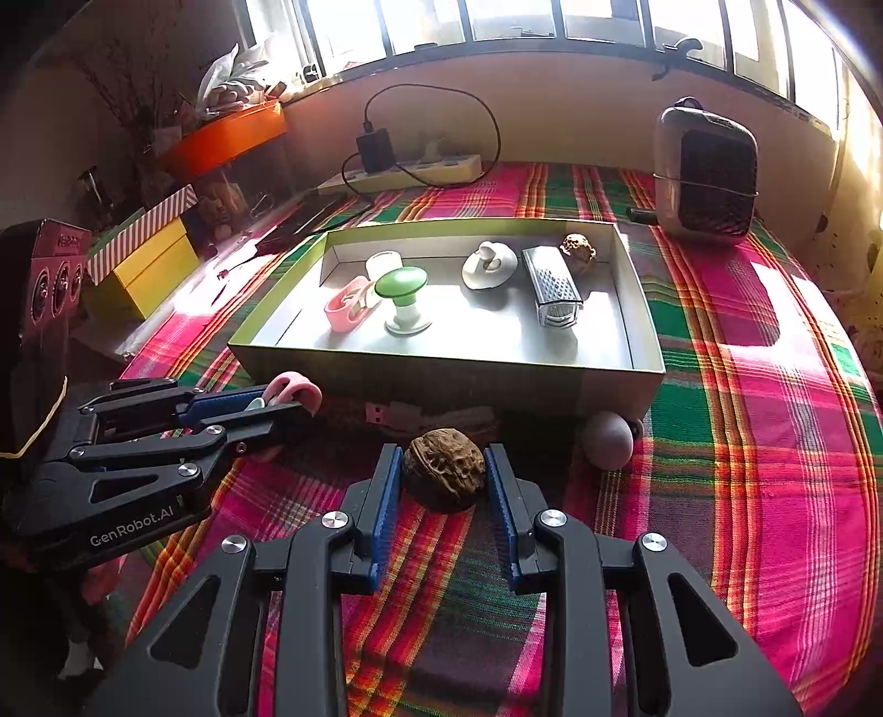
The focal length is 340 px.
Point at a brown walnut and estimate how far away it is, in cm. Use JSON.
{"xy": [445, 477], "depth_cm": 10.5}
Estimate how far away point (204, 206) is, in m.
0.469
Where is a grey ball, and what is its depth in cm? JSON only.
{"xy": [607, 442], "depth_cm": 12.2}
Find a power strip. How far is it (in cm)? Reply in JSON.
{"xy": [409, 171], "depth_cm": 42.2}
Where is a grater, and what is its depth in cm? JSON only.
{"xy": [552, 287], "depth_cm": 18.6}
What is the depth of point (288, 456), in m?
0.168
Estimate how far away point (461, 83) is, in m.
0.390
